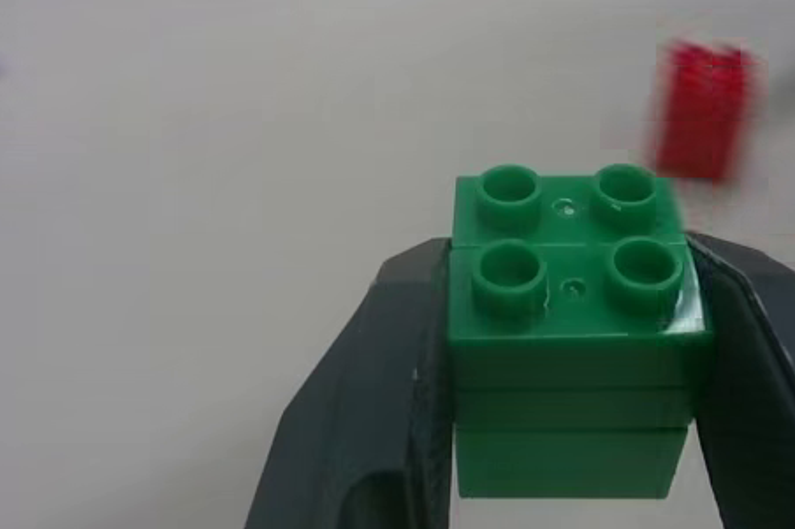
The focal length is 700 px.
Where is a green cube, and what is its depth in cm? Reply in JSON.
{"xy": [574, 331], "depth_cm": 7.5}
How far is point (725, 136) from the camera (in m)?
0.235
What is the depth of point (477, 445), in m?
0.087
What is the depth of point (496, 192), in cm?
9.1
